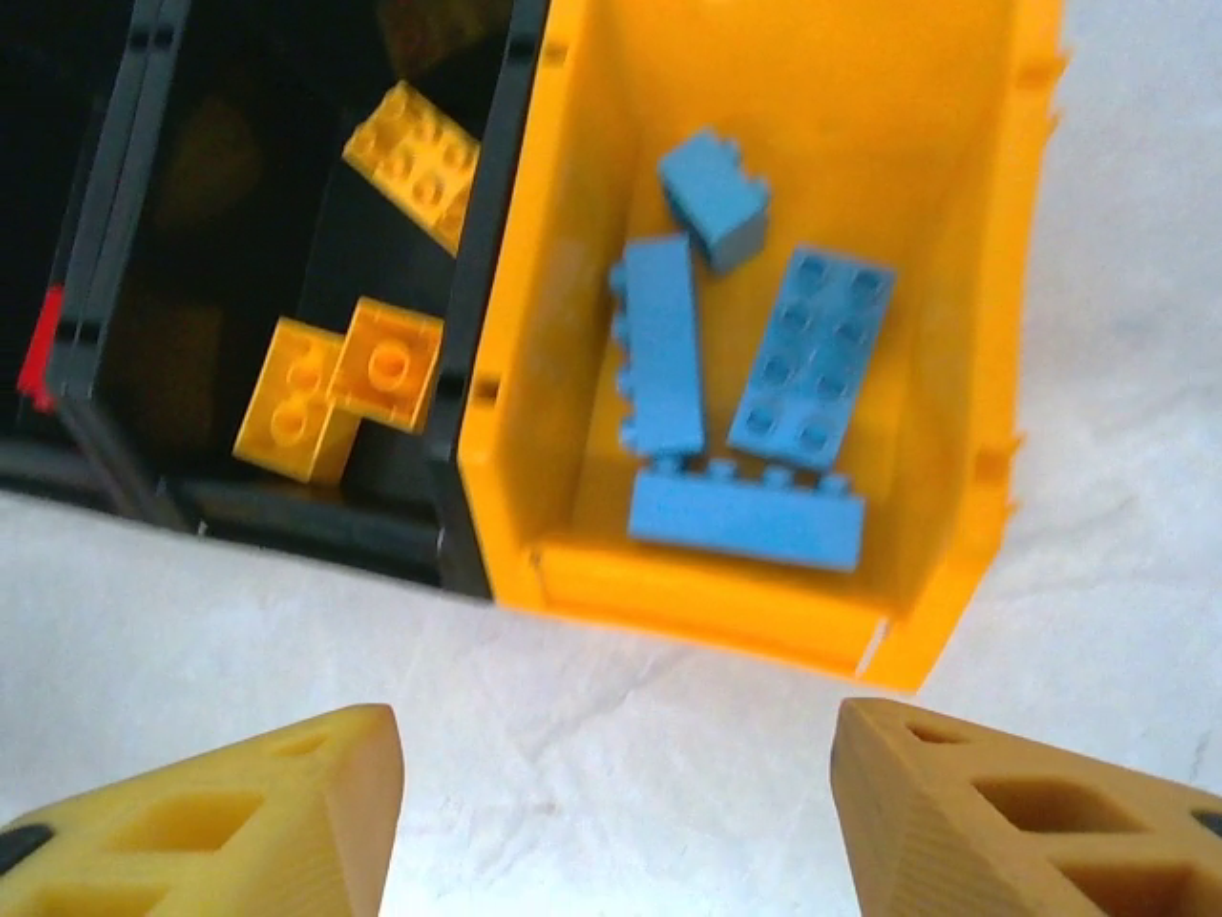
If things can only be pushed leftward in the camera's view, which of the yellow lego at pixel [417, 157] or the blue brick at pixel [795, 409] should be pushed to widen the gap between them?
the yellow lego
Suppose the blue brick at pixel [795, 409] stays put and the yellow lego at pixel [417, 157] gets nudged away from it. Seen from the camera, does the yellow lego at pixel [417, 157] slide left or right?
left
If y grows downward from the top of the photo, does the blue brick at pixel [795, 409] have a bigger y than the yellow lego at pixel [417, 157]?
yes
